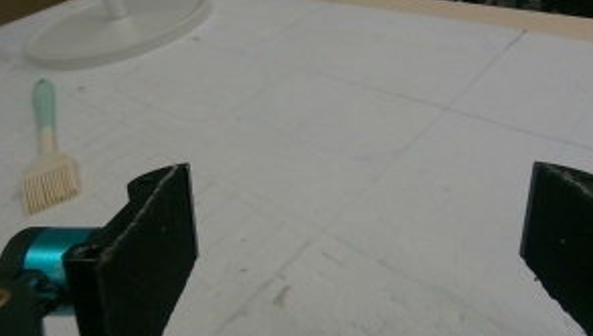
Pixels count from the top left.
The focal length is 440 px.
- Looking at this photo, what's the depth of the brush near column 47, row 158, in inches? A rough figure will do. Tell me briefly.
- Measured from the camera, the brush near column 47, row 158 is 12 in away.
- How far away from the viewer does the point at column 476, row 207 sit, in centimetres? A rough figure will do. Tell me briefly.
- The point at column 476, row 207 appears at a camera distance of 20 cm.
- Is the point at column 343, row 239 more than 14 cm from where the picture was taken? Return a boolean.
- true
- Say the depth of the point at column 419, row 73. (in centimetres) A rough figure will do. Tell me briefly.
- Measured from the camera, the point at column 419, row 73 is 31 cm away.
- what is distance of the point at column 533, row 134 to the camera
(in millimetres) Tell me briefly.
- In camera coordinates, the point at column 533, row 134 has a depth of 239 mm.
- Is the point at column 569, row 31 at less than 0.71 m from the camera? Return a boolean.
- true
